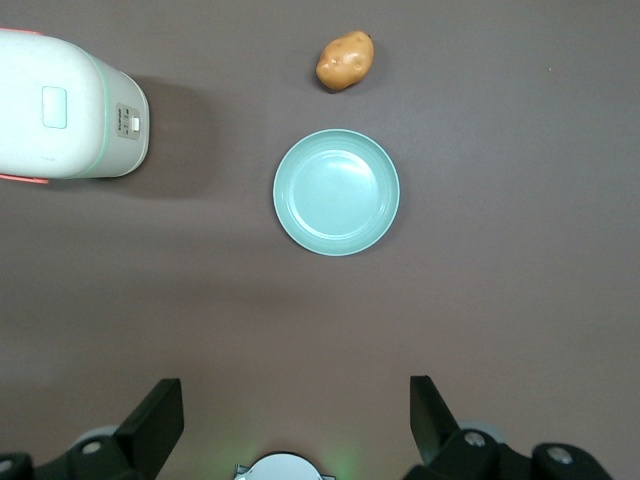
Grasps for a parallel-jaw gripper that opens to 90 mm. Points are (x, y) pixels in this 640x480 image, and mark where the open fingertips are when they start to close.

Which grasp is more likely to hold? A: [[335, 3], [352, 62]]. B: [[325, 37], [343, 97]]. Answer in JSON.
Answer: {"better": "B", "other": "finger_hits_object"}

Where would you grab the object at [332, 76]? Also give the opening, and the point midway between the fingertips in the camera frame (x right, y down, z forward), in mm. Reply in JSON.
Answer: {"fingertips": [[333, 36], [356, 90]], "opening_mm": 85, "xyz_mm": [31, -266, 575]}

